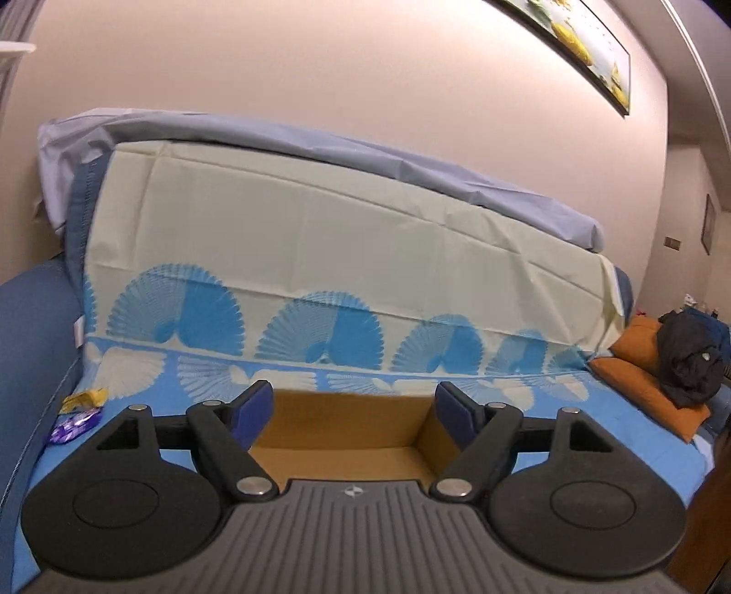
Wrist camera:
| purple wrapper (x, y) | (76, 426) |
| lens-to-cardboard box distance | 18.6 inches |
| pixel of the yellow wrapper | (85, 396) |
